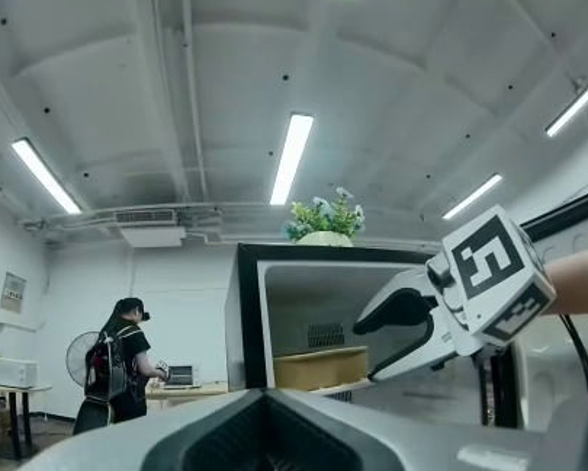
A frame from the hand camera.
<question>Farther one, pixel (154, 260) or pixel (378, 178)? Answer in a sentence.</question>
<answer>That's pixel (378, 178).</answer>
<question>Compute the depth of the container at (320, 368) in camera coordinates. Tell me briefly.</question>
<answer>0.25 metres or so.</answer>
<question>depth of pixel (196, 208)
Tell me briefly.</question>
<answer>Maybe 3.14 metres.</answer>
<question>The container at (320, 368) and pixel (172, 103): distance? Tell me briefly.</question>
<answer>About 2.74 metres apart.</answer>
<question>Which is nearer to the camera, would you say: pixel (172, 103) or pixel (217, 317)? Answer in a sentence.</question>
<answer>That's pixel (172, 103).</answer>
